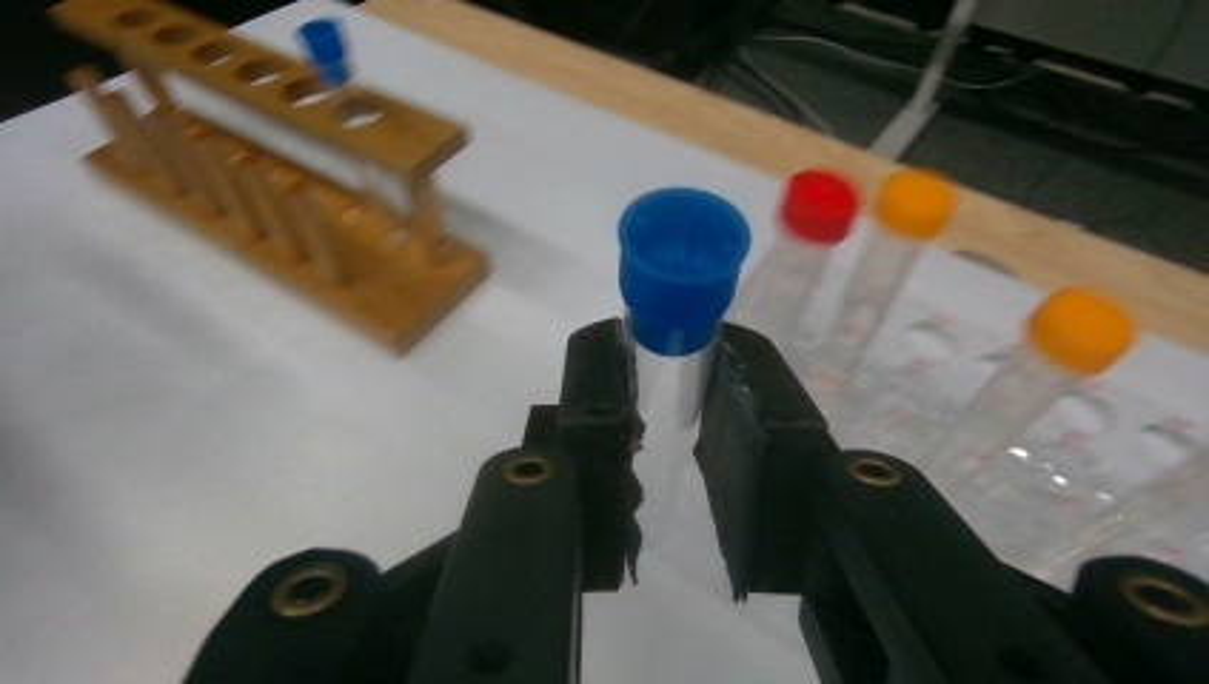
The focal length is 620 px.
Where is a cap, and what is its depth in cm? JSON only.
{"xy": [1082, 326], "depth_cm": 14.7}
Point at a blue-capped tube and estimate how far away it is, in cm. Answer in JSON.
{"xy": [682, 235], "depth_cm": 7.2}
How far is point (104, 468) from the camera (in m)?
0.247
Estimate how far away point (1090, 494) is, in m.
0.175
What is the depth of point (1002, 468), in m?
0.180
